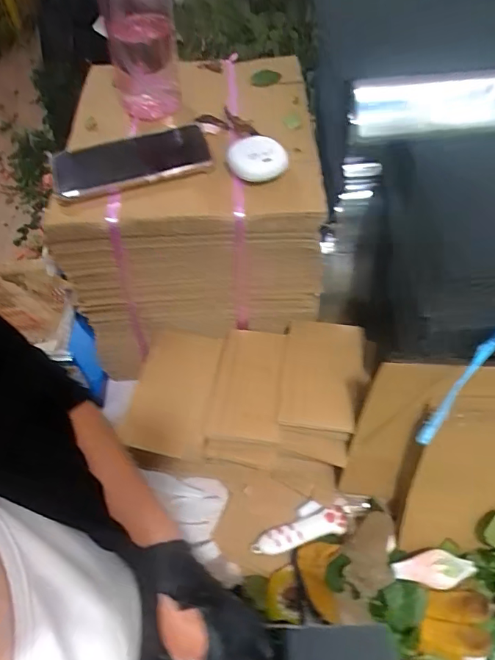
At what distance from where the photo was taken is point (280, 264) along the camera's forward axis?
0.519 meters

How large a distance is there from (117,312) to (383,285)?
353 mm

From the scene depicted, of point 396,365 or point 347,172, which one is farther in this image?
point 347,172

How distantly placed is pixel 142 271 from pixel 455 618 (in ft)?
1.597

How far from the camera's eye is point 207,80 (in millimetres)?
618

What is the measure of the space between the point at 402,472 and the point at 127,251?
37.6 centimetres

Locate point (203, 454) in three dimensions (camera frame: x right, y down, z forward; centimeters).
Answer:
(-4.8, 13.6, 51.3)

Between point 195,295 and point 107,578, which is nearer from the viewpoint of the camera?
point 107,578

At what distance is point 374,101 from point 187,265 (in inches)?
9.76

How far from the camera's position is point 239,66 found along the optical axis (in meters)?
0.621

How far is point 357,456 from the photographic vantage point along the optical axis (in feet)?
1.670

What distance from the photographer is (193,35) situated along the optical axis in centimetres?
108.9

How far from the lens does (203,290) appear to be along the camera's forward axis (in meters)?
0.546

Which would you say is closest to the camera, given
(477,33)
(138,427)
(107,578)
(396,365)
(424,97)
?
(107,578)

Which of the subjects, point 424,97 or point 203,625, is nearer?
point 203,625

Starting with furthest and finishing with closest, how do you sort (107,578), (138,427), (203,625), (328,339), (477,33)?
1. (477,33)
2. (328,339)
3. (138,427)
4. (203,625)
5. (107,578)

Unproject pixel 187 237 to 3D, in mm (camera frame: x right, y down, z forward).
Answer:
(-61, -94, 479)

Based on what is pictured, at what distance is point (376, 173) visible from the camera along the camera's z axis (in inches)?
20.47

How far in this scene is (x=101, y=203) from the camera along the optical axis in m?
0.460

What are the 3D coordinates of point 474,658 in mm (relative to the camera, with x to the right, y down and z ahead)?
(225, 326, 468)

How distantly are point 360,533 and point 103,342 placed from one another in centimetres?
39.0

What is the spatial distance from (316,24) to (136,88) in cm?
81.8

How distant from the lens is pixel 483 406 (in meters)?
0.430
